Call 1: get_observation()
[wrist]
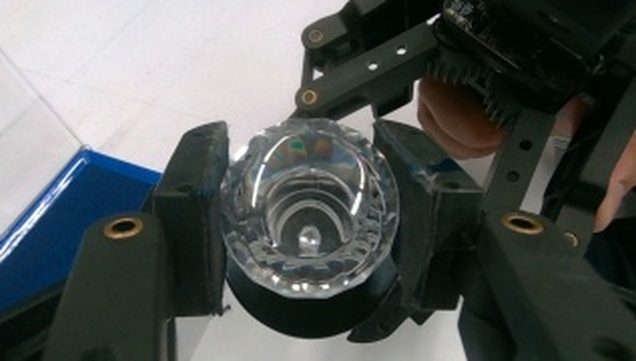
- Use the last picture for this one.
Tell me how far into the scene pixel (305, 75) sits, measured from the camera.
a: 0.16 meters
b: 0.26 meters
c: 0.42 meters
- a
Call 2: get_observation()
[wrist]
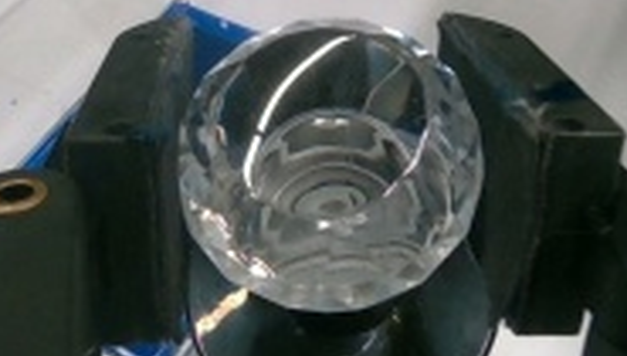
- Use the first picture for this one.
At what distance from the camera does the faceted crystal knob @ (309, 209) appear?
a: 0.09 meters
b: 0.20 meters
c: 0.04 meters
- a
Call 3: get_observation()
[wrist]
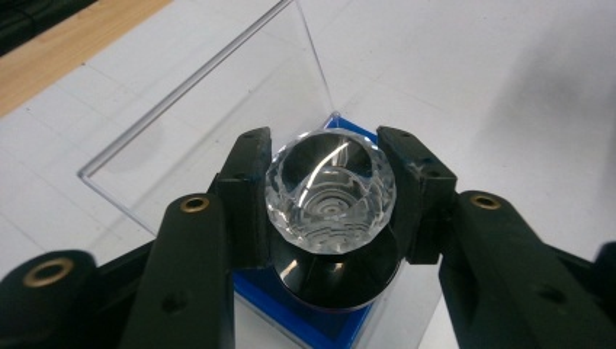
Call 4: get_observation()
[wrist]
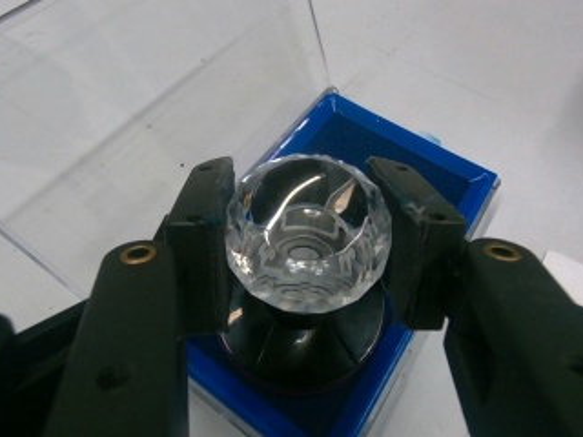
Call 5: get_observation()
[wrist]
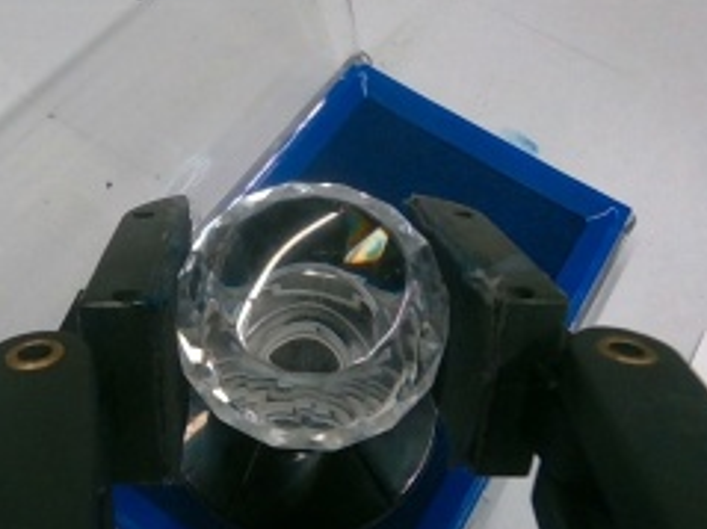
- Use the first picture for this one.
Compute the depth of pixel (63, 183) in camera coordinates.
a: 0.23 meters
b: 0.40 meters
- a
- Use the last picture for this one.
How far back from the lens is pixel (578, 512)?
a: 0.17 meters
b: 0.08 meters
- b
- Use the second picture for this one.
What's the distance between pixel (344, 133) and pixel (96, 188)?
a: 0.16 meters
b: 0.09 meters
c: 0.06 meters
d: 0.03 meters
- d
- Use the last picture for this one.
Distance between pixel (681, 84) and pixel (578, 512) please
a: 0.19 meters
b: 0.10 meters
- a
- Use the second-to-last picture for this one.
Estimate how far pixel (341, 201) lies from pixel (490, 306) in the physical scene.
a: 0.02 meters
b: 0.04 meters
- b
